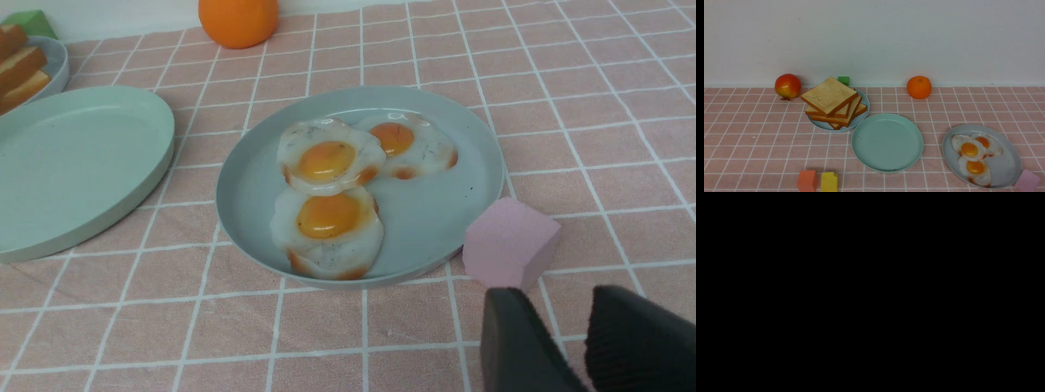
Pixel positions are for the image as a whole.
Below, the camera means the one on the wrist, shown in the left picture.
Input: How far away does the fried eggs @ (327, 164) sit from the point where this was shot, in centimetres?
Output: 32.6 cm
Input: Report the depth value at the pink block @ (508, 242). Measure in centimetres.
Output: 24.4 cm
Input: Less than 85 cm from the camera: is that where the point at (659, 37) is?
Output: yes
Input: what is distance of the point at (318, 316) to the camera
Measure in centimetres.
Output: 26.8 cm
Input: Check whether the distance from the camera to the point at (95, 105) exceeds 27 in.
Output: no
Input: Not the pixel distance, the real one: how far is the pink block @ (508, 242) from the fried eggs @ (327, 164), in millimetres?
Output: 133 mm
